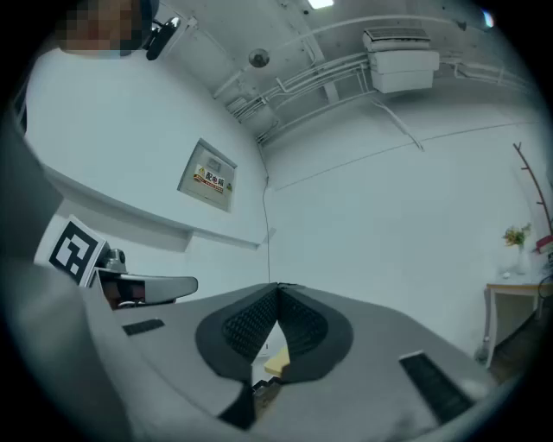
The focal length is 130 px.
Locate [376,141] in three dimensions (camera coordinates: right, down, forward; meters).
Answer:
(1.024, -0.803, 1.017)

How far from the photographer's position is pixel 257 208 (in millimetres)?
1362

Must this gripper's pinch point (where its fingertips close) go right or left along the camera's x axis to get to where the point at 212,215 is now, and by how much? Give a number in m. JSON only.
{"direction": "left", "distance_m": 0.459}

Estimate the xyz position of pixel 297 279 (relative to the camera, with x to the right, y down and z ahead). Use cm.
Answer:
(18.9, 52.8, 108.0)

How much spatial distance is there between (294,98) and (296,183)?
113.8 cm

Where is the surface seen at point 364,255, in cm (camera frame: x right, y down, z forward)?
(66.5, 27.6, 85.7)

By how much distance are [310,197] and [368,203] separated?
1.760 feet

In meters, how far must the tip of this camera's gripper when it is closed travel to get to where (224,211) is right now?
0.98

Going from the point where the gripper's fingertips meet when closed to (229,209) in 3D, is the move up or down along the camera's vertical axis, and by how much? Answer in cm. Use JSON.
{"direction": "up", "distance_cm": 14.1}

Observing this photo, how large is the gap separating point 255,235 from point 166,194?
0.81m

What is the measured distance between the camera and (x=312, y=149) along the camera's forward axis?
142.2 centimetres

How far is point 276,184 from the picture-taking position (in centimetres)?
157.1

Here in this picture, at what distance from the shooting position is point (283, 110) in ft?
4.97

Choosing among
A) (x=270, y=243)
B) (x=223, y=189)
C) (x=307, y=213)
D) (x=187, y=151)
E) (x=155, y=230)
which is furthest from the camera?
(x=270, y=243)

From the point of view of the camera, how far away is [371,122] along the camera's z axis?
1086mm

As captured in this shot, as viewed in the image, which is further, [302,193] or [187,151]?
[302,193]

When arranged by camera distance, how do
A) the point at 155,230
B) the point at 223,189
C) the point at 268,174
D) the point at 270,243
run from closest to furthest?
the point at 155,230, the point at 223,189, the point at 270,243, the point at 268,174

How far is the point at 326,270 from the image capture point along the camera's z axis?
0.98 m

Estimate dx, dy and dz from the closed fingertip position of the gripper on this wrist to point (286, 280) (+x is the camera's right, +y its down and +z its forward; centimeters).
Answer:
(10.1, 50.6, 102.4)

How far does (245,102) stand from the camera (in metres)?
1.26

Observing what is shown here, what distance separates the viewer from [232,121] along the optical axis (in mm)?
1363

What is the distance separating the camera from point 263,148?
1904mm

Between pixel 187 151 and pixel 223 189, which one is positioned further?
pixel 223 189

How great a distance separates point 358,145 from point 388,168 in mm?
412

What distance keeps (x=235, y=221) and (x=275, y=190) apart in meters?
0.68

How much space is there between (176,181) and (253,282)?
3.411ft

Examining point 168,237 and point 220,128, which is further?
point 220,128
